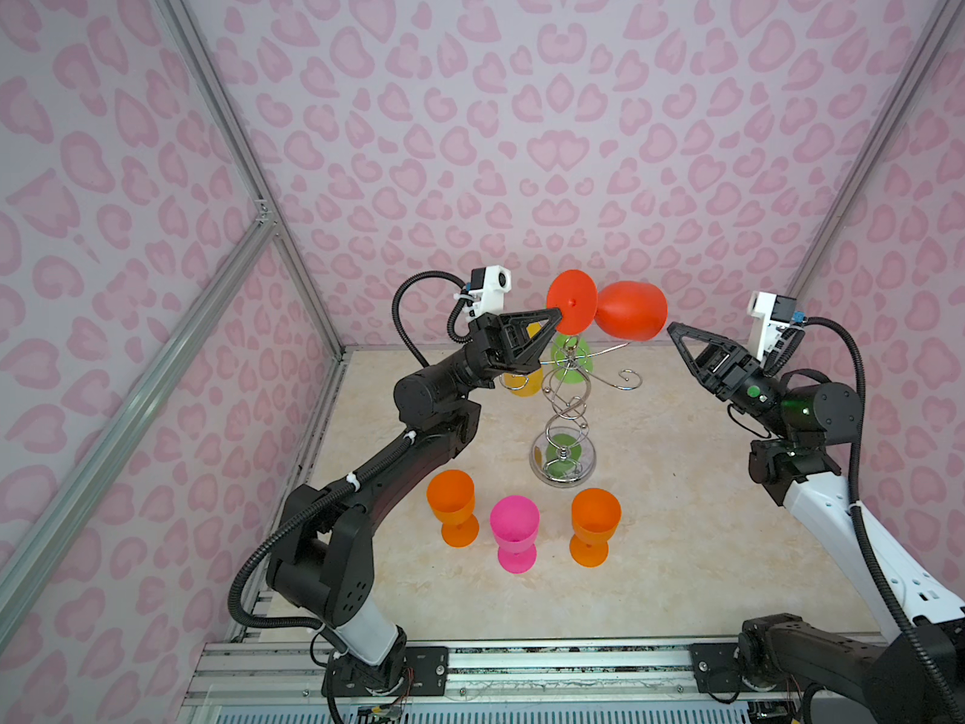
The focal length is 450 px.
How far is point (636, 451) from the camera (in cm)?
102.2
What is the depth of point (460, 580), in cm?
84.7
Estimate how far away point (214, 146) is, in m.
0.805
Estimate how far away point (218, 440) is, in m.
0.829
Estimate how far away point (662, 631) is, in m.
0.797
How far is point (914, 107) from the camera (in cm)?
78.8
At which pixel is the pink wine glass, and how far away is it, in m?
(516, 518), 0.774 m
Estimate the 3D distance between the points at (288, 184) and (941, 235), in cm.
120.6
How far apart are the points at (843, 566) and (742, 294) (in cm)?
80.2
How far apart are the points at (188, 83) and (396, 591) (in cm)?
93.3
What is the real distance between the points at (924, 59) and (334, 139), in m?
1.024
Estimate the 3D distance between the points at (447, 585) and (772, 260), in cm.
101.4
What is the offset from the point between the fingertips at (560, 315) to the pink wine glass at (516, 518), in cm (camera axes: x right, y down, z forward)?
-6.0, 31.1, 23.2
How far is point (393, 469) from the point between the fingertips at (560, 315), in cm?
26.6
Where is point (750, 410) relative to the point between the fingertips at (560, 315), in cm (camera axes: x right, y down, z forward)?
24.8, 11.6, 4.2
